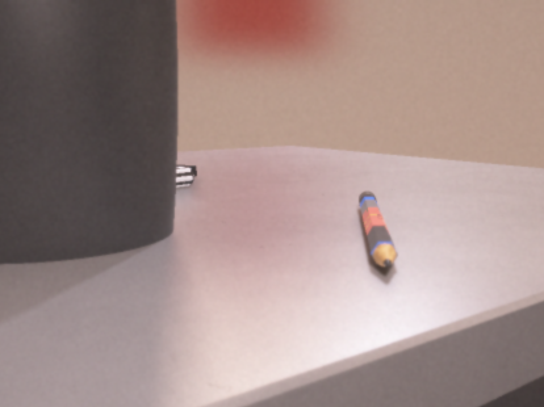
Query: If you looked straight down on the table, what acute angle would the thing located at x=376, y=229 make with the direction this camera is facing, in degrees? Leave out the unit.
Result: 6
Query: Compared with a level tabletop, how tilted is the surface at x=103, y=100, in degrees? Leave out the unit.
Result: 88
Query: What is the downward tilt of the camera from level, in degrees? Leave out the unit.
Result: 9
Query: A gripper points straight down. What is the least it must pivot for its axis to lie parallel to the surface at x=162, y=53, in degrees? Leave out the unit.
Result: 1
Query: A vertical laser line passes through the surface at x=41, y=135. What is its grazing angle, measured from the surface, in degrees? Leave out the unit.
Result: 3
